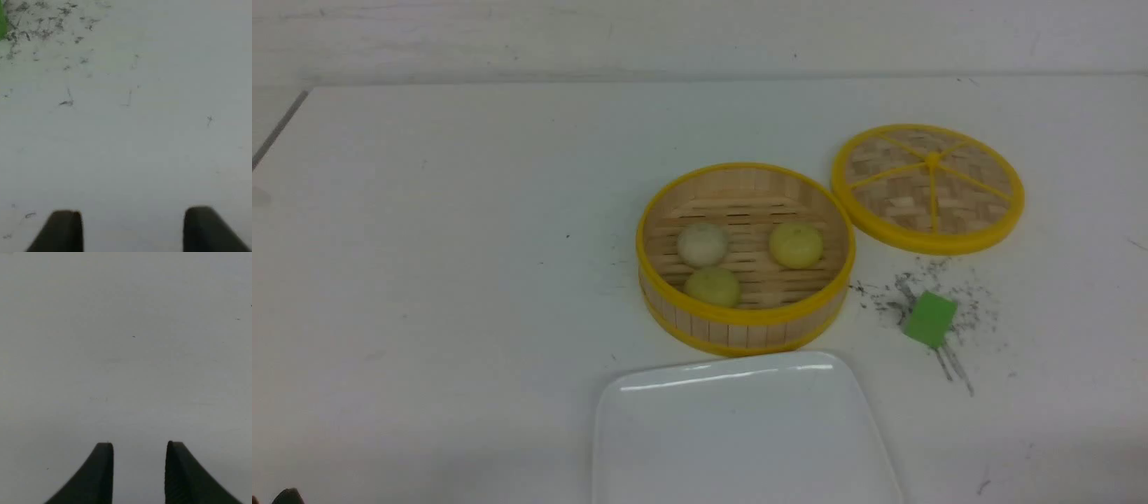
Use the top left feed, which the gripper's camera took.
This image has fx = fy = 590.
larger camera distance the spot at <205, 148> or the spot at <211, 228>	The spot at <205, 148>.
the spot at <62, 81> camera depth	31.5 cm.
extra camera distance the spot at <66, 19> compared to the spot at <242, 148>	7.5 cm.
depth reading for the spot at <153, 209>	25.6 cm.
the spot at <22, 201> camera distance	26.0 cm.
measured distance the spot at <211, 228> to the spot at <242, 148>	17.9 cm.
